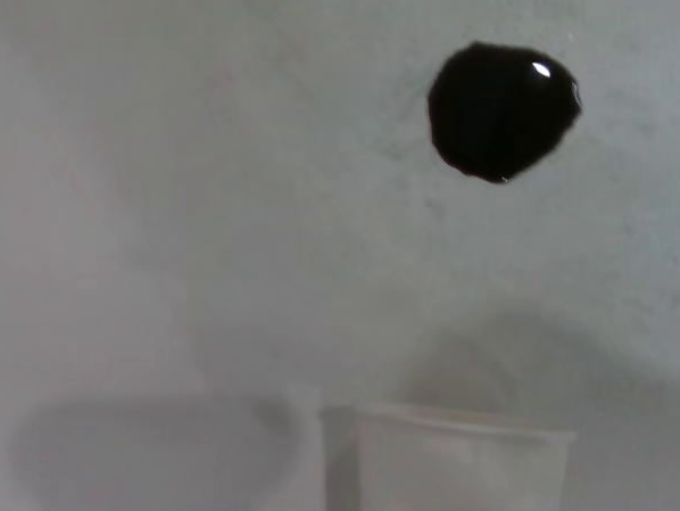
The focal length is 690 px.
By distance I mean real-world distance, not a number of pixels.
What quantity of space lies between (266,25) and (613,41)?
14.7cm

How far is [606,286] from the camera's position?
0.946 ft

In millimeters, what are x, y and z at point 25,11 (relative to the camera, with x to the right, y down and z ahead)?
(-145, -113, 322)

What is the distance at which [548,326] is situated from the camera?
0.947 feet

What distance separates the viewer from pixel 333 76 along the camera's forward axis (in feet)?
1.000

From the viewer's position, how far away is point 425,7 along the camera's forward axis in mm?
304

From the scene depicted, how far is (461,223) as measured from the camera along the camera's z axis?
11.62 inches

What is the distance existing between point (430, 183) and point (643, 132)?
88 millimetres

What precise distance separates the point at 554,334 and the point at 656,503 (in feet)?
0.251

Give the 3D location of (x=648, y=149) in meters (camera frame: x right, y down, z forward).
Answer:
(0.127, -0.044, 0.291)

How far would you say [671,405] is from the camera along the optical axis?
283 mm

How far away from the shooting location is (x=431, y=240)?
295 millimetres

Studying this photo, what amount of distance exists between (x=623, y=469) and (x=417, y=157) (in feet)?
0.498

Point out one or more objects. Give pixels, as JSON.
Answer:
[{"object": "stain", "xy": [504, 110]}, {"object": "cup", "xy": [446, 471]}]

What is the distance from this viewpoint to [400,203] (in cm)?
29.8
